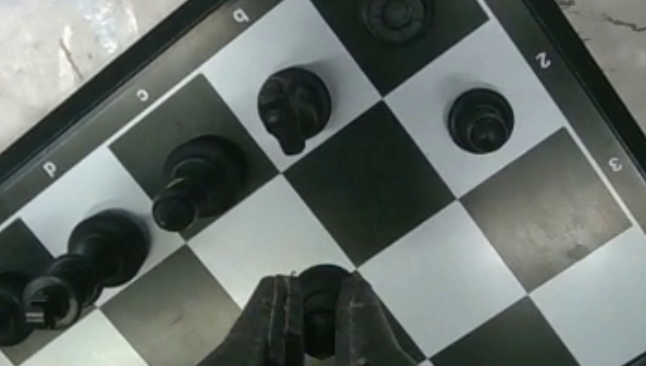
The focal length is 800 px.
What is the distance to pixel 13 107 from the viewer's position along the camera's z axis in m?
0.22

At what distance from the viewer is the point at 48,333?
8.67 inches

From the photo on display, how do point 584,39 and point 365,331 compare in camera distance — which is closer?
point 365,331

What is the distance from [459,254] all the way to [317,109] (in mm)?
53

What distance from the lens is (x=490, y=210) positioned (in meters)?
0.20

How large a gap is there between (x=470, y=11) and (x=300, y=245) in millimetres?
72

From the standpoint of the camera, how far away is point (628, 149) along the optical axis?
193 millimetres

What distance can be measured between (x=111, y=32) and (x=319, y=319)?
12.4cm

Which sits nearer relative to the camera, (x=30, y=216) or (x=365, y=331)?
(x=365, y=331)

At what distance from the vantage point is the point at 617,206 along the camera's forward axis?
0.645 feet

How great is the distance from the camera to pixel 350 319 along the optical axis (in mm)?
117

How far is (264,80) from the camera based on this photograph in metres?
0.20

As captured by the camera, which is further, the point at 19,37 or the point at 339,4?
the point at 19,37

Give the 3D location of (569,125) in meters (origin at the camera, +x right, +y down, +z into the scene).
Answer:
(0.060, -0.014, 0.192)

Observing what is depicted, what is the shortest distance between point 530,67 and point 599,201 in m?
0.04

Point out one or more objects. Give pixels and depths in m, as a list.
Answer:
- small black chessman (319,289): 0.138 m

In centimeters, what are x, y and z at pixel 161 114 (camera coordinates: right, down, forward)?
(-4.0, -1.7, 20.1)

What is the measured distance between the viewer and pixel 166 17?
0.20 metres
